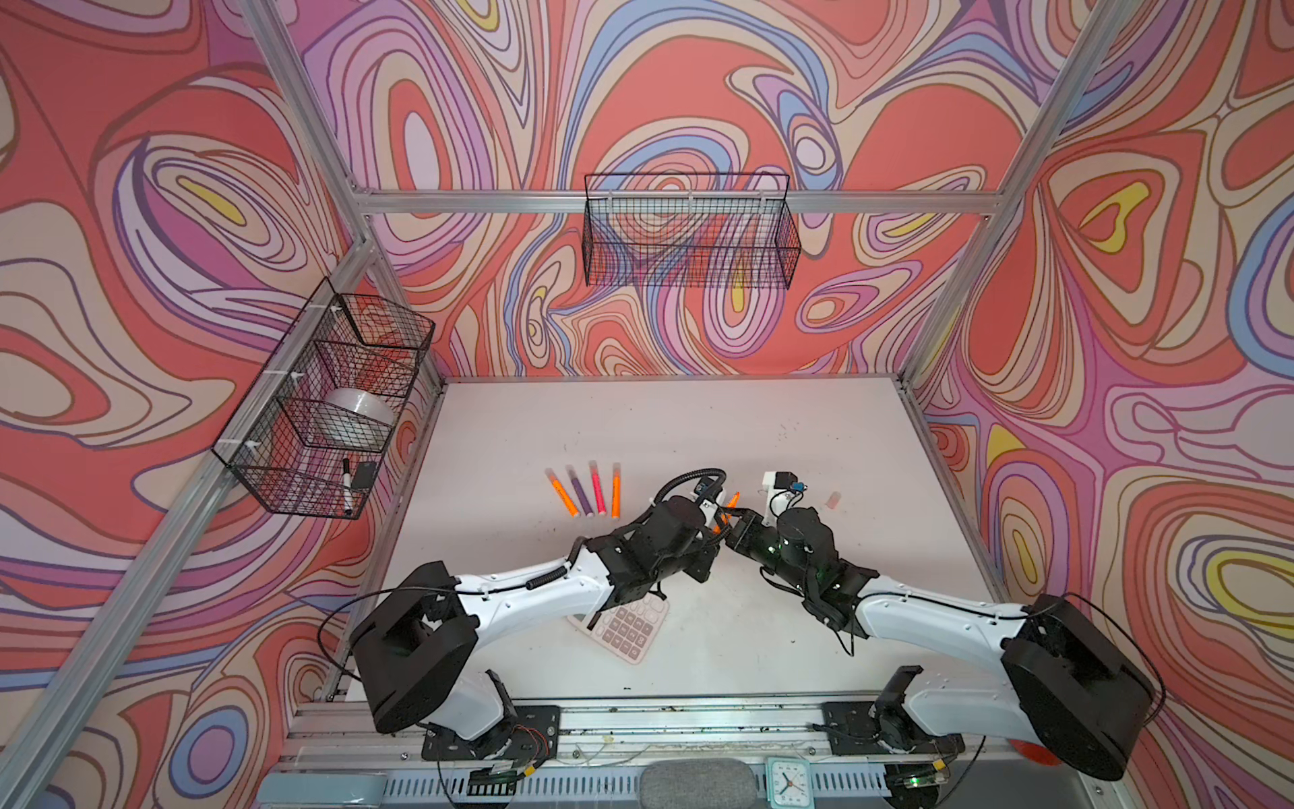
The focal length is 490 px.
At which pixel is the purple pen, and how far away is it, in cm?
(570, 471), 105.5 cm
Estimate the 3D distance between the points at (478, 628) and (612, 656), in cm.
43.0
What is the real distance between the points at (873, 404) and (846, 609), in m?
0.74
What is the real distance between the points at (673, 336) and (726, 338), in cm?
12.9
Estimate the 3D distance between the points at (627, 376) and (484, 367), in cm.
36.0
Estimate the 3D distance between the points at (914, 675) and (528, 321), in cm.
99.3
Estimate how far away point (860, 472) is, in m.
1.07
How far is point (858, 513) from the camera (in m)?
1.01
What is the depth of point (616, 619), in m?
0.84
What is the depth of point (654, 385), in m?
1.27
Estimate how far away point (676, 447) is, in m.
1.10
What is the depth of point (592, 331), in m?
1.18
